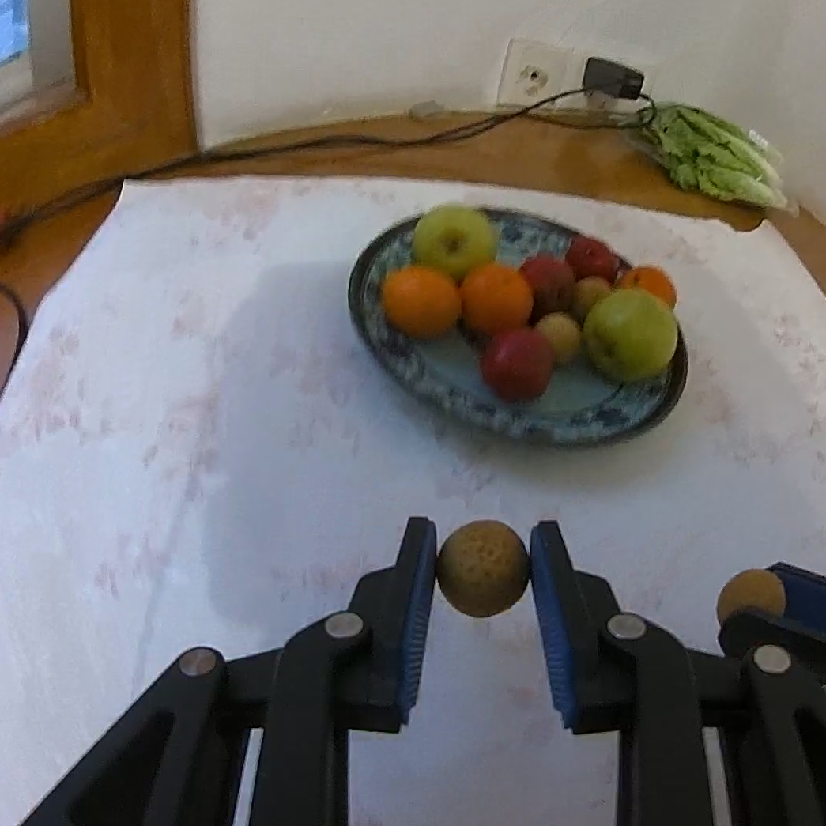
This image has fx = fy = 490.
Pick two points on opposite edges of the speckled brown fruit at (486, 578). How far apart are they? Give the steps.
Physical size ≈ 2.4 cm
Endpoints: (465, 525), (500, 612)
Size in pixels = sqrt((500 - 465)^2 + (612 - 525)^2) = 94 px
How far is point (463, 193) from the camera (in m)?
0.339
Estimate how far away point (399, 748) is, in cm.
12.5
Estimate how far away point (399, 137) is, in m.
0.394
